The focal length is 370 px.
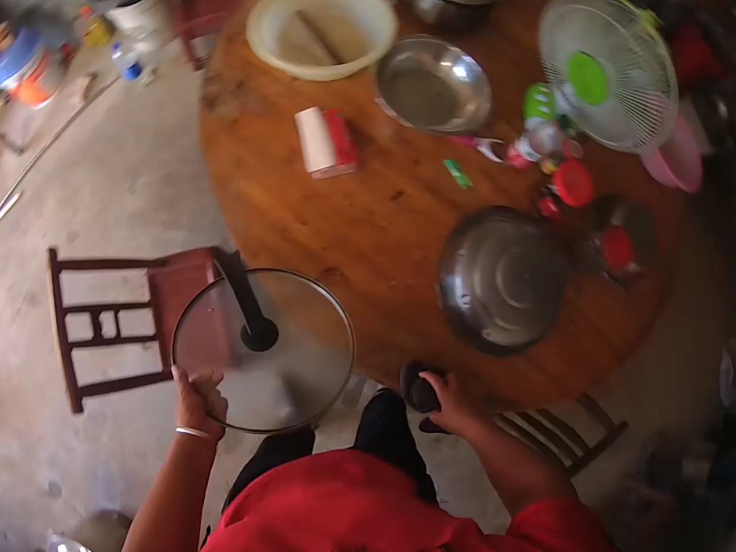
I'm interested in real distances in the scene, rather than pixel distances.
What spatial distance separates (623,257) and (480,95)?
501 millimetres

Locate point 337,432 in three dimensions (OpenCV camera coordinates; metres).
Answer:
(-0.102, 0.581, 1.274)

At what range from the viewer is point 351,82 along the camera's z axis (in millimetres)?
742

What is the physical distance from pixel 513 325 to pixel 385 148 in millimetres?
459

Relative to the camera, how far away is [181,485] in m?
0.363

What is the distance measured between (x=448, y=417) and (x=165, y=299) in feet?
2.812

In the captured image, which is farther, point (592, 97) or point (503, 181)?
point (503, 181)

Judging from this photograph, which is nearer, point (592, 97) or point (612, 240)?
point (592, 97)

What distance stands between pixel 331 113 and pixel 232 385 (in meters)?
0.953

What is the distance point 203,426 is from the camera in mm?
449

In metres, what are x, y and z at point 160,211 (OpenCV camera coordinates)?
(-0.802, -0.246, 1.255)

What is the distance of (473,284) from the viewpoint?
2.295 ft

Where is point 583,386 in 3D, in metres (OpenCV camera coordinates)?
(0.589, 0.300, 0.843)

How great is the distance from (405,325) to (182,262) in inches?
27.62

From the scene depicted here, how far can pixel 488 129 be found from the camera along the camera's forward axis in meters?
0.795

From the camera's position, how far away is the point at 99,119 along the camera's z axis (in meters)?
1.273

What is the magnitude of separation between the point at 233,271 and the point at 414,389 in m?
0.392

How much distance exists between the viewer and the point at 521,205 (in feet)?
2.566

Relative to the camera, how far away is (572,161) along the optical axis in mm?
682

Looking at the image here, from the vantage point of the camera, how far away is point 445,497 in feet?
4.027
